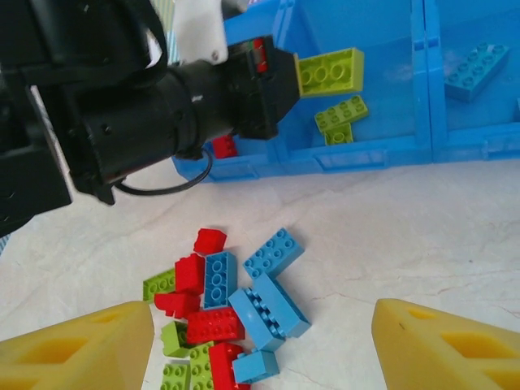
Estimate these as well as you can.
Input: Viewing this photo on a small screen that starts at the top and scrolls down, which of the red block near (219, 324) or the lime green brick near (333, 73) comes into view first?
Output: the lime green brick
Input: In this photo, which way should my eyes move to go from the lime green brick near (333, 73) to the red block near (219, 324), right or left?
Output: left
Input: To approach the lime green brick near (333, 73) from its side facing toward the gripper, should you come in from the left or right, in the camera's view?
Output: left
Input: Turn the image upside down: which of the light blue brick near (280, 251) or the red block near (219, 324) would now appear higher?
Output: the red block
